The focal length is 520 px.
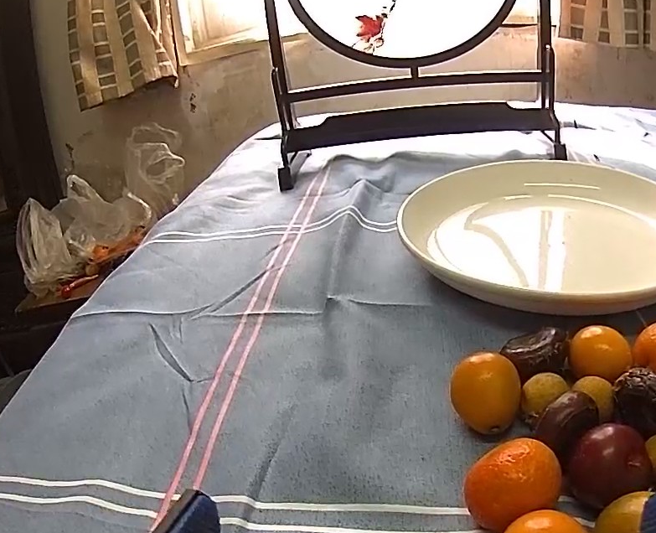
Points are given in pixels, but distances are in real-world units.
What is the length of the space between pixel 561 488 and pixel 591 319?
14.6cm

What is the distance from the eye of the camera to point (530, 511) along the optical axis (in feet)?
0.549

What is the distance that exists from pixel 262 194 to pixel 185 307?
0.243m

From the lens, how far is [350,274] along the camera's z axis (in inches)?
15.73

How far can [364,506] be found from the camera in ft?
0.718

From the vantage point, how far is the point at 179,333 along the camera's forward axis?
384 millimetres

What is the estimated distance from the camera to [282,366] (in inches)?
12.84

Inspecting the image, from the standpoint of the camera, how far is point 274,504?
9.10 inches

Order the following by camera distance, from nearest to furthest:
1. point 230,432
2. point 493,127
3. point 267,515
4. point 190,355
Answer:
point 267,515, point 230,432, point 190,355, point 493,127

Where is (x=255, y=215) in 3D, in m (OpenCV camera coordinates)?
(-0.079, -0.056, 0.557)

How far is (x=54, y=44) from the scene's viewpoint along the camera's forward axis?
1367 mm

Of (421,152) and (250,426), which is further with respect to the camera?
(421,152)

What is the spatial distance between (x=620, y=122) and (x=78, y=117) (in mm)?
1492

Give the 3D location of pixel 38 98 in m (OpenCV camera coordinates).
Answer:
(-0.942, -0.563, 1.409)

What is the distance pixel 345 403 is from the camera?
28.1 centimetres

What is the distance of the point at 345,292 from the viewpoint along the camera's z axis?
37.7cm

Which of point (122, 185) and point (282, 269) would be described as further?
point (122, 185)

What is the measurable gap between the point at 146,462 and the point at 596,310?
287 millimetres

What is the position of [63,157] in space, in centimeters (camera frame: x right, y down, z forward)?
(-89.5, -38.8, 154.6)

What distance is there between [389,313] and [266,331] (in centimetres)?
8.8

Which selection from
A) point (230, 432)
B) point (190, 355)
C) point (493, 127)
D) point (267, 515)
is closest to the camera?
point (267, 515)

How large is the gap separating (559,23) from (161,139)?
1.092m
